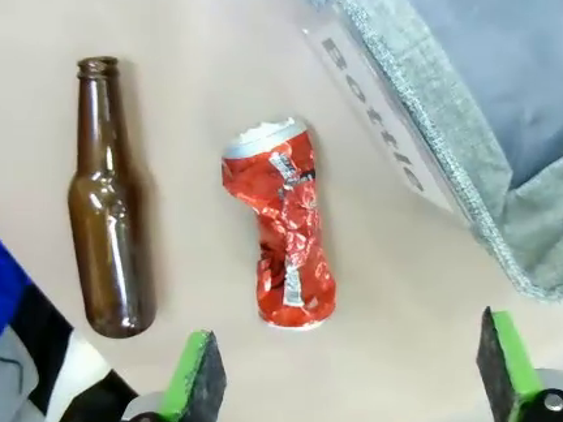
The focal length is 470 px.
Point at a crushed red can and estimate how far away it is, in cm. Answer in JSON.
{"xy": [270, 162], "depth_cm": 25.0}
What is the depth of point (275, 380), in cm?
37.9
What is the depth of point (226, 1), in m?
0.267
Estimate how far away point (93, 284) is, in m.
0.305
